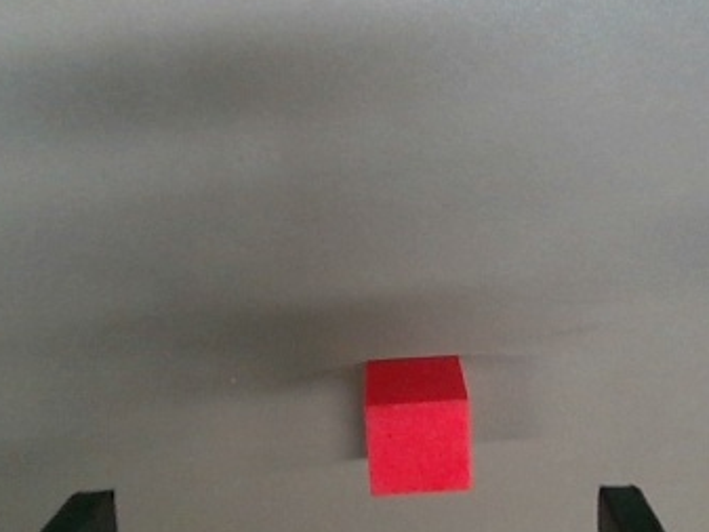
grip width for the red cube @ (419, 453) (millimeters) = 35
